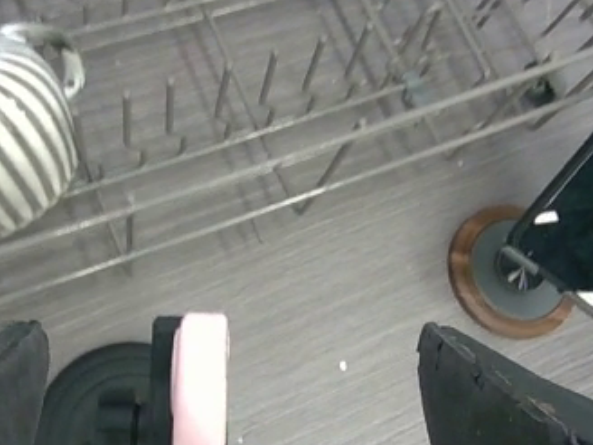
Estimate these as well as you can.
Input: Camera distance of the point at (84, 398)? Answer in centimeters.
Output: Roughly 39 cm.
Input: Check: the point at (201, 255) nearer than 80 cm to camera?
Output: Yep.
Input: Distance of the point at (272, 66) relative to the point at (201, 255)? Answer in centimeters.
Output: Roughly 14 cm.
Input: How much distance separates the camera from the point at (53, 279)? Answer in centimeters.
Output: Roughly 41 cm.
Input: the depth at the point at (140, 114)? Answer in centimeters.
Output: Roughly 47 cm.
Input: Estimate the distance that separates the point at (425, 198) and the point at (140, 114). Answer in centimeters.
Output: Roughly 20 cm.
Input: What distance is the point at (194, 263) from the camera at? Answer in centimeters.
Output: Roughly 45 cm.
